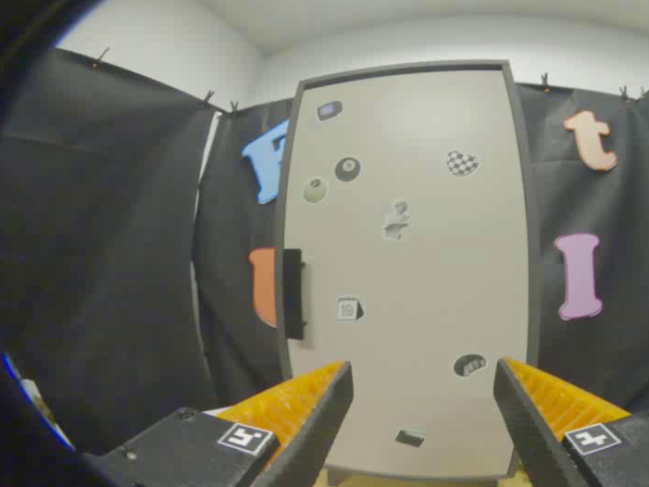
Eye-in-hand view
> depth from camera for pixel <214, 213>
approximately 48.6 inches
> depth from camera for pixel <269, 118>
approximately 47.8 inches
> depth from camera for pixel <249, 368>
approximately 44.7 inches
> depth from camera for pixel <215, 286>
approximately 47.2 inches
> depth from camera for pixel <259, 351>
approximately 44.5 inches
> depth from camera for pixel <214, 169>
approximately 50.1 inches
